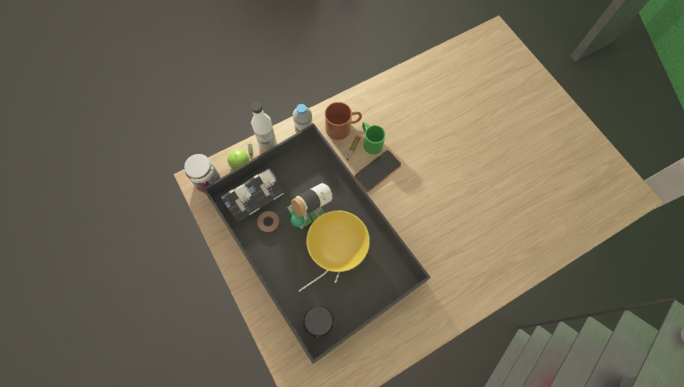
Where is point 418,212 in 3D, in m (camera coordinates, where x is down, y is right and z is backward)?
(0.060, 0.240, -1.404)

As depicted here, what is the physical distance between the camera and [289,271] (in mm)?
1329

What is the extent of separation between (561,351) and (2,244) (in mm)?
2664

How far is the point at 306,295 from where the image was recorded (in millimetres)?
1304

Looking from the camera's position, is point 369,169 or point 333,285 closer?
point 333,285

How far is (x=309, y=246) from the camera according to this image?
51.14 inches

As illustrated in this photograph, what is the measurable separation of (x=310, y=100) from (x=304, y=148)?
47.08 inches

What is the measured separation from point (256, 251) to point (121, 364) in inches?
48.52

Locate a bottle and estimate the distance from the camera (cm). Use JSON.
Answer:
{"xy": [262, 127], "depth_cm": 133.2}

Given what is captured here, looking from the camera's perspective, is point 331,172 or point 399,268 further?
point 331,172

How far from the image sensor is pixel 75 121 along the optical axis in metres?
2.526

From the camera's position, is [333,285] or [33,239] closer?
[333,285]

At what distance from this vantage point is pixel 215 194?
140.6 centimetres

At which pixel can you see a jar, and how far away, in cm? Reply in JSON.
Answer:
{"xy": [311, 200], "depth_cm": 128.7}

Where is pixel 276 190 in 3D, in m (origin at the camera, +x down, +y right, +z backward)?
(-0.009, -0.203, -1.375)

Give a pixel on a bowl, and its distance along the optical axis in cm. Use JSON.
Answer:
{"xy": [338, 241], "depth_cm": 135.5}

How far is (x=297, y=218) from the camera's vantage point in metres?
1.306

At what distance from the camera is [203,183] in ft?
4.387

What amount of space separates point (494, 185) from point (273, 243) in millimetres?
730

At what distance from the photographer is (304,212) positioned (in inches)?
50.47
